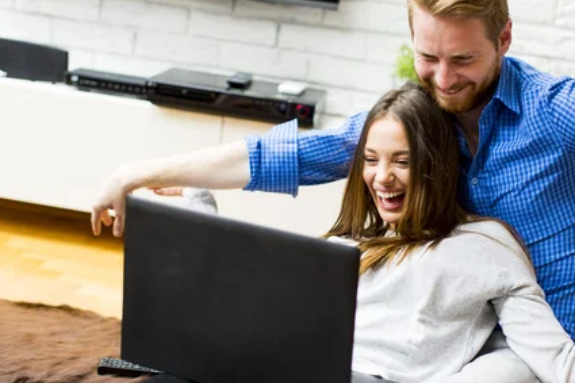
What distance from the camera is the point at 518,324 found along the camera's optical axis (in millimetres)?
1573

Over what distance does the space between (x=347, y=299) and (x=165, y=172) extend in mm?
615

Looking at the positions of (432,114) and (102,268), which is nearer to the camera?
(432,114)

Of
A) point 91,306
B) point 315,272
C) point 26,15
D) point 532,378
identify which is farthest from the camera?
point 26,15

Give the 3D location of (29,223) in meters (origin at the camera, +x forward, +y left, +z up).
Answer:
(3.23, 0.84, -0.11)

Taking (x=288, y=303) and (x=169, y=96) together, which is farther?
(x=169, y=96)

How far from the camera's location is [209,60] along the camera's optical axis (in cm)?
327

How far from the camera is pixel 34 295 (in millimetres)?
2590

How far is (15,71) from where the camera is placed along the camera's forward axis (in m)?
3.17

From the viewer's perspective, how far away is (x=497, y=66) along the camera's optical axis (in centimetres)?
173

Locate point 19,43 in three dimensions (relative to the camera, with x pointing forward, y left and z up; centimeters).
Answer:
(317, 85, 47)

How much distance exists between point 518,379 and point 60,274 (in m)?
1.60

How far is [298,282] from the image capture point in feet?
4.06

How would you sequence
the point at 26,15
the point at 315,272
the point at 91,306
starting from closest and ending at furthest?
the point at 315,272
the point at 91,306
the point at 26,15

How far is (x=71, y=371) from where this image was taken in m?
2.06

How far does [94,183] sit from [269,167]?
4.31ft

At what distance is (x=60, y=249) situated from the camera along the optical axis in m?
3.02

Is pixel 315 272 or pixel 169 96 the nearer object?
pixel 315 272

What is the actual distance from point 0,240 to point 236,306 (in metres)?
1.92

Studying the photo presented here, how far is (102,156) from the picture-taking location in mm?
3030

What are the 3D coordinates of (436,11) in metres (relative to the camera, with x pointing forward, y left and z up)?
(1.63, -0.25, 0.30)

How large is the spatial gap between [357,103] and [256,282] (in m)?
2.02

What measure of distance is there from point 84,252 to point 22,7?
92 centimetres
